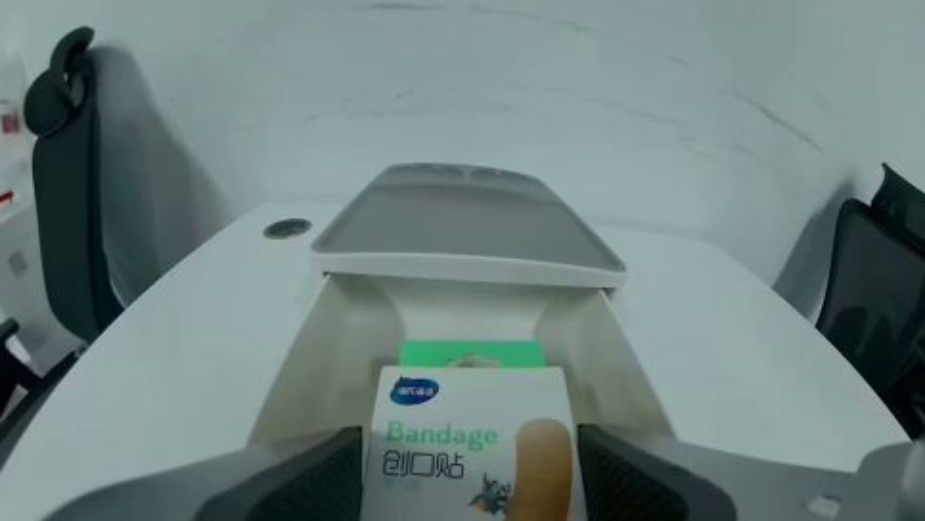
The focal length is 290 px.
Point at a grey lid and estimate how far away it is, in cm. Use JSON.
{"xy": [422, 221], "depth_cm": 20.1}
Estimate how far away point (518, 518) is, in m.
0.074
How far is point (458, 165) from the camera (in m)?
0.360
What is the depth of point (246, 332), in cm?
21.4
